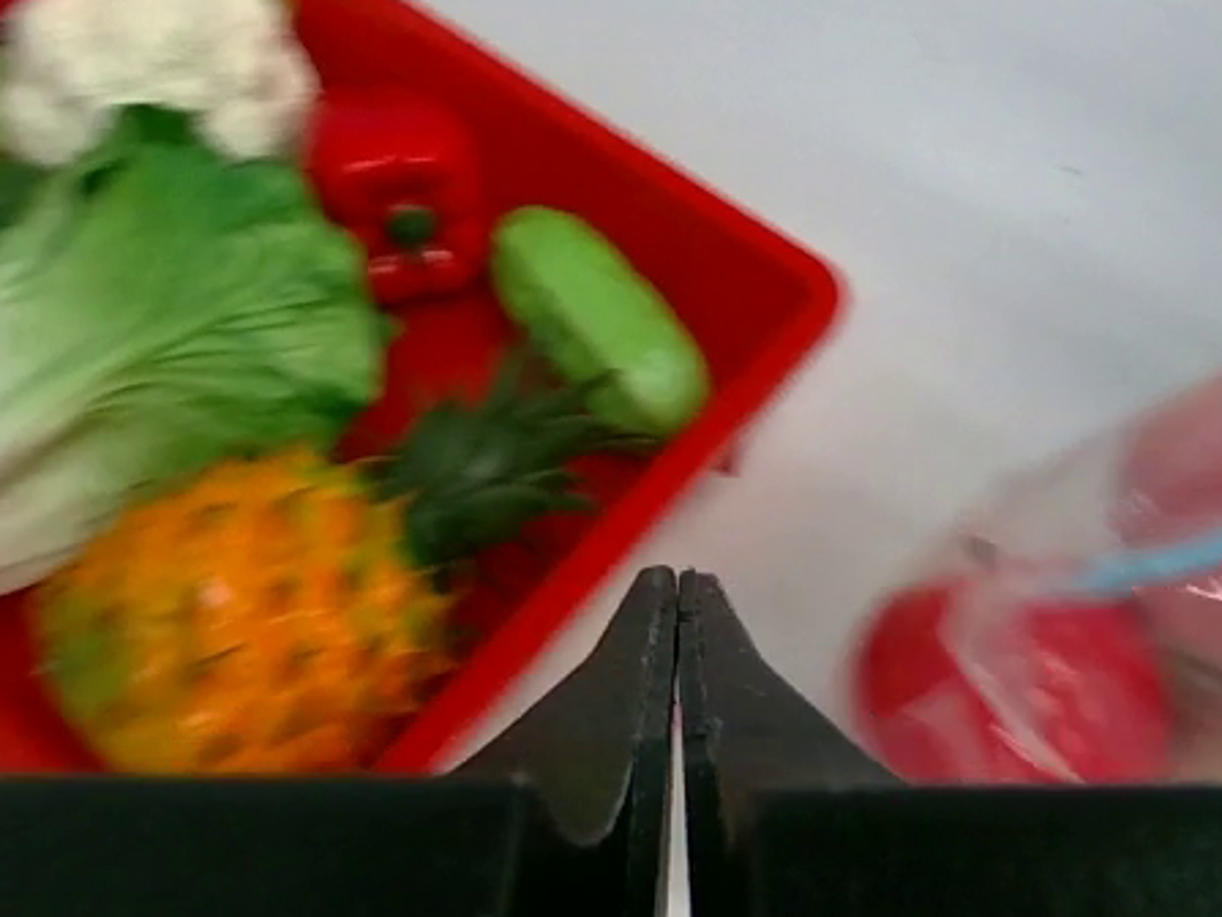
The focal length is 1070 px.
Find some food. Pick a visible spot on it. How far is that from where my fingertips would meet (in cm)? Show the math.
Where the fingertips would meet: at (685, 604), depth ≈ 14.9 cm
Food: at (571, 290), depth ≈ 40.4 cm
Ahead = object depth - fingertip depth = 40.4 - 14.9 = 25.5 cm
Right of the fingertips ≈ -4.7 cm
Down from the fingertips ≈ -8.6 cm
Total distance = sqrt(ahead^2 + right^2 + down^2) = sqrt(25.5^2 + (-4.7)^2 + (-8.6)^2) = 27.3 cm
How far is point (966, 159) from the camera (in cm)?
54.0
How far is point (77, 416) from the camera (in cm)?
31.8
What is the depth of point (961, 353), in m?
0.475
